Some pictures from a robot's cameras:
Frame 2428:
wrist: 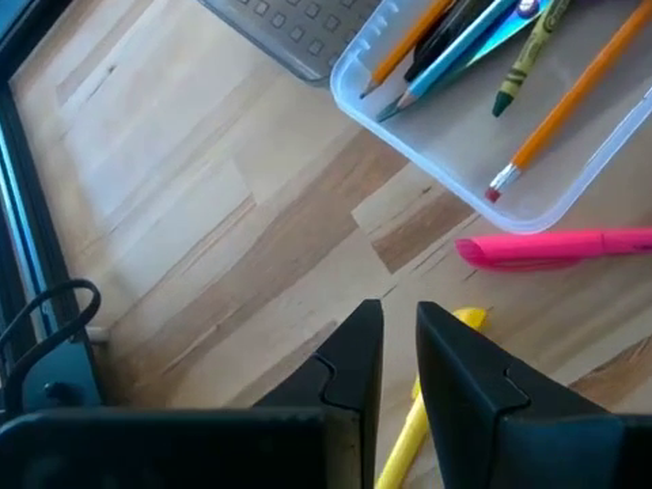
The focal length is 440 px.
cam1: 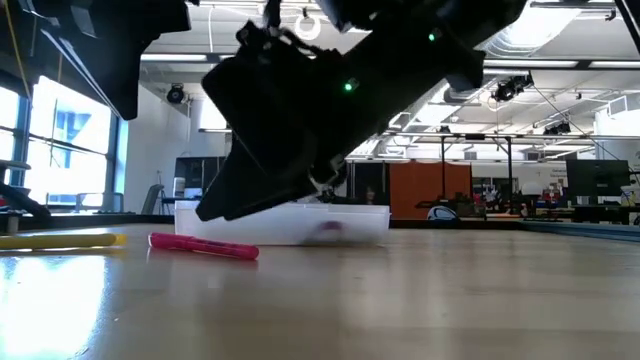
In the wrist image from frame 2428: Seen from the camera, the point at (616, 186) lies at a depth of 182 mm.
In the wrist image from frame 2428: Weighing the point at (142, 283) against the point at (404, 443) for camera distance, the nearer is the point at (404, 443).
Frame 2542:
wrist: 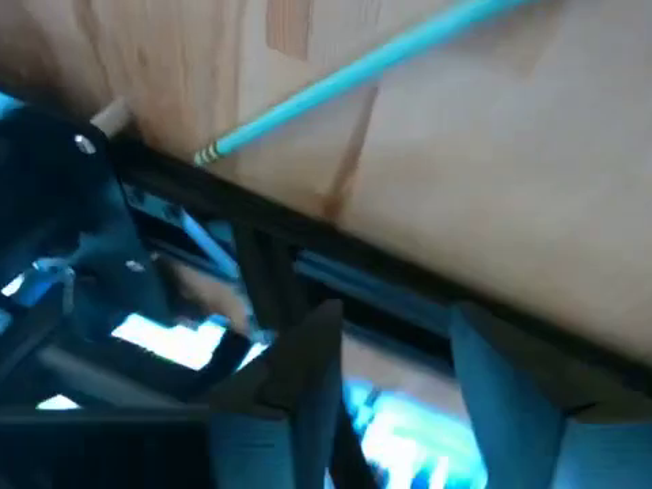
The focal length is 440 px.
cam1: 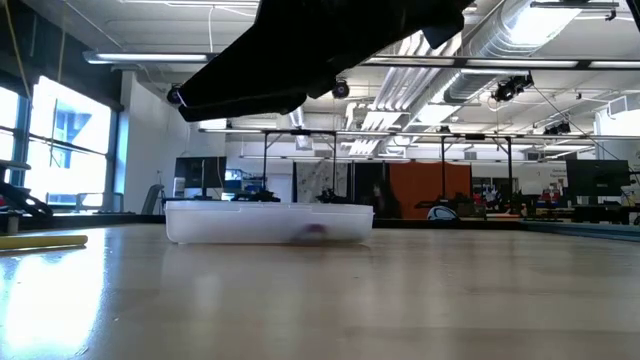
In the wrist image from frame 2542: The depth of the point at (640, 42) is 112 mm.
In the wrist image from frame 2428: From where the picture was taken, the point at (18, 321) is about 317 mm away.
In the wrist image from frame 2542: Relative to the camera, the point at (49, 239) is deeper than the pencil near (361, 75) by 100 mm.
